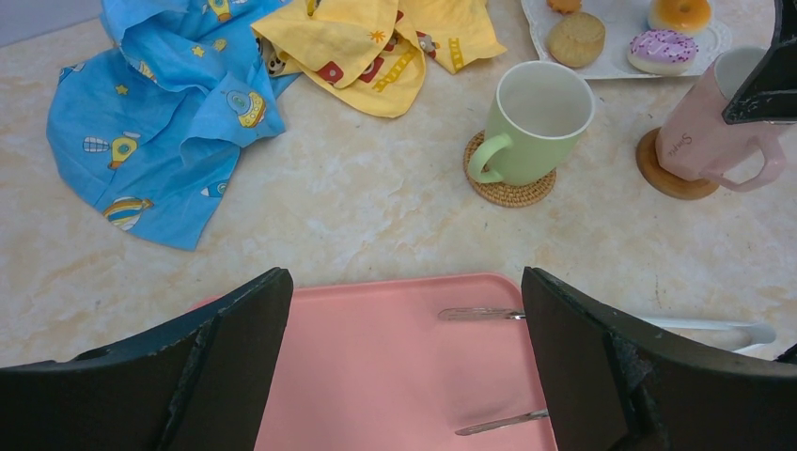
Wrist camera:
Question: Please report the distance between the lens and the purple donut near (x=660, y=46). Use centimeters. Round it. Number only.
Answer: 44

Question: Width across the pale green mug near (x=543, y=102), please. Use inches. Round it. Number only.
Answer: 3

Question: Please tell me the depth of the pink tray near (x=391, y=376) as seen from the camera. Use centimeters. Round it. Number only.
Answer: 34

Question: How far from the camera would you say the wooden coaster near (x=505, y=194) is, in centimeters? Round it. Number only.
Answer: 41

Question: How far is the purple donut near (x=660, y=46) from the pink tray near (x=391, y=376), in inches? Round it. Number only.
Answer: 18

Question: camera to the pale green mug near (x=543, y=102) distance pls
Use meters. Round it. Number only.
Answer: 0.38

